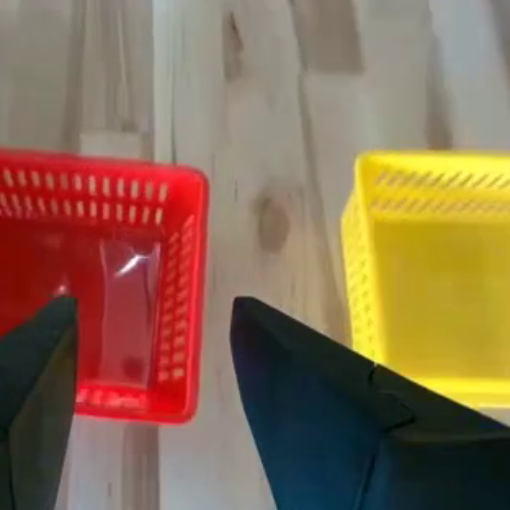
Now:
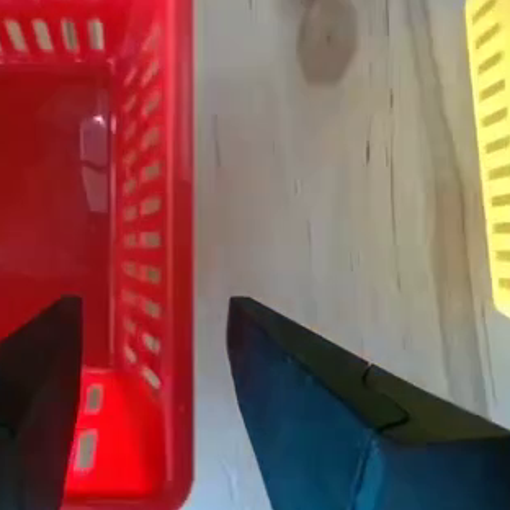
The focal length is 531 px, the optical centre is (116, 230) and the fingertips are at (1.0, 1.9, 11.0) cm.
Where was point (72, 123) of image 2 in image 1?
[141, 254]
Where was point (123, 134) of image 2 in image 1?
[168, 263]
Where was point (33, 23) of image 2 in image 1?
[130, 207]
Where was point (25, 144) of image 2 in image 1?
[115, 262]
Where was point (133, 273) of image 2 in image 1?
[169, 327]
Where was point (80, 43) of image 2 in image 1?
[149, 218]
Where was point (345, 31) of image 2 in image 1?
[283, 226]
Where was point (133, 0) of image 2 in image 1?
[181, 205]
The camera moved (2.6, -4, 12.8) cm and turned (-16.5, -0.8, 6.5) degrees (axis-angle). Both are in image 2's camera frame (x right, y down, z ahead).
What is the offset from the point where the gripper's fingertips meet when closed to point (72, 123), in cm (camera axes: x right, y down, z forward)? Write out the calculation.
Same point in image 1: (141, 254)
Lens distortion: small
Corrected for the turn = (141, 254) rotated by (16.5, 0.8, -6.5) degrees = (143, 95)
Disparity in x = 143 - 72 = 71 px
Pixels from centre = 143 - 116 = 27 px
Depth = (focal length * move right - pixels from centre * move ahead) / disparity = (531 * 2.6 - 27 * 12.8) / 71 = (1380.6 - 345.6) / 71 = 1035 / 71 = 14.6 cm
Right of the camera = (x - centre x) * depth / focal length = (72 - 116) * 14.6 / 531 = -1.2 cm
Down from the camera = (y - centre y) * depth / focal length = (123 - 230) * 14.6 / 531 = -2.9 cm
From the fingertips = (right, down, depth) - fingertips = (-1.2, -2.9, 14.6) - (1.0, 1.9, 11.0) = (-2.2, -4.8, 3.6) cm
Would closing now pinch that exact spot? no
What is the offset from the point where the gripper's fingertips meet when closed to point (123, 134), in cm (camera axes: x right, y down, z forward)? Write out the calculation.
Same point in image 1: (168, 263)
Lens distortion: small
Corrected for the turn = (168, 263) rotated by (16.5, 0.8, -6.5) degrees = (172, 101)
Disparity in x = 172 - 123 = 49 px
Pixels from centre = 172 - 116 = 56 px
Depth = (focal length * move right - pixels from centre * move ahead) / disparity = (531 * 2.6 - 56 * 12.8) / 49 = (1380.6 - 716.8) / 49 = 663.8 / 49 = 13.5 cm
Right of the camera = (x - centre x) * depth / focal length = (123 - 116) * 13.5 / 531 = 0.2 cm
Down from the camera = (y - centre y) * depth / focal length = (134 - 230) * 13.5 / 531 = -2.4 cm
From the fingertips = (right, down, depth) - fingertips = (0.2, -2.4, 13.5) - (1.0, 1.9, 11.0) = (-0.8, -4.3, 2.5) cm
Would closing now pinch that exact spot? no
